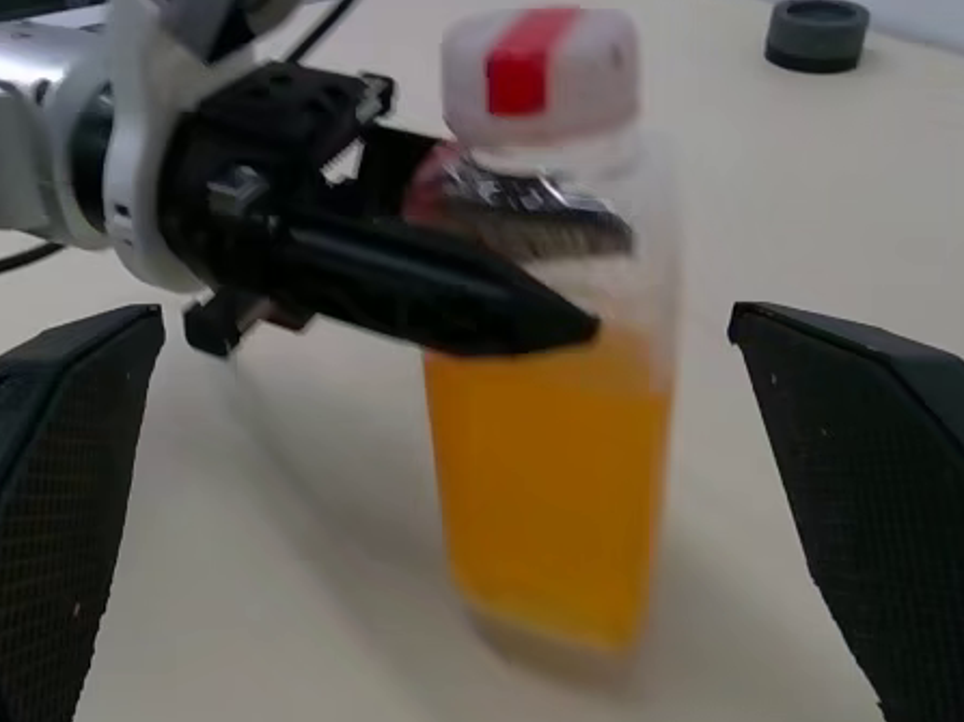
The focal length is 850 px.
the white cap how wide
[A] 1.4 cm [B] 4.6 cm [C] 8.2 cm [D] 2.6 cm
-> [D] 2.6 cm
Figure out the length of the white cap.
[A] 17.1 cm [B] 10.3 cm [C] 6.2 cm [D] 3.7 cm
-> [D] 3.7 cm
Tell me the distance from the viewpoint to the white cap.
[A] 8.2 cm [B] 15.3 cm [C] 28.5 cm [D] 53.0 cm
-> [B] 15.3 cm
